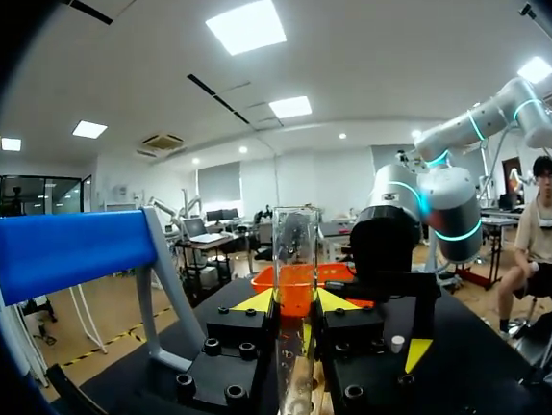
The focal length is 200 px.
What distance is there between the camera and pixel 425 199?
10.72 inches

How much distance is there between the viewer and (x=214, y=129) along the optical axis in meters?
3.595

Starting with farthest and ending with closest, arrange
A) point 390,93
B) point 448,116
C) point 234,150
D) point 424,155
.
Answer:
1. point 234,150
2. point 448,116
3. point 390,93
4. point 424,155

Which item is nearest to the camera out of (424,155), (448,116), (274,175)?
(424,155)

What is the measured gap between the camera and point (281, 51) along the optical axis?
5.511ft

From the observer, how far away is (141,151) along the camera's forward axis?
375.1cm

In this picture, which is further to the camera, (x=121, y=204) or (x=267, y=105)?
(x=121, y=204)

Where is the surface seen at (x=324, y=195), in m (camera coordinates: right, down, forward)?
(1.224, -0.295, 5.065)

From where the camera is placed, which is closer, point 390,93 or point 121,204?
point 390,93

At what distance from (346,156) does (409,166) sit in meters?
3.124

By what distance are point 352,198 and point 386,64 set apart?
357.4 centimetres

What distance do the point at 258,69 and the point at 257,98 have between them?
0.691m

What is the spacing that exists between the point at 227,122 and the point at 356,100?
2.226 m

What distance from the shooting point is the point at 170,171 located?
528.3 cm

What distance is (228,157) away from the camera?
17.163 feet

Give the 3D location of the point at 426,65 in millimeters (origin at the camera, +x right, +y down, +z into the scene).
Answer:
(1780, -1787, 1529)

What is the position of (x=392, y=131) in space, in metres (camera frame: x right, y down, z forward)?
(2.529, -1.712, 3.750)

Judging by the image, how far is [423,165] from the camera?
1882 mm

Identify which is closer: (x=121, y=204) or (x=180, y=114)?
(x=180, y=114)

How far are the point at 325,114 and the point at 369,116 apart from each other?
875mm

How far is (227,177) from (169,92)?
371.6 centimetres

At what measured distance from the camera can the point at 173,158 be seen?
442.1 cm

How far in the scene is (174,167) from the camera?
17.296ft
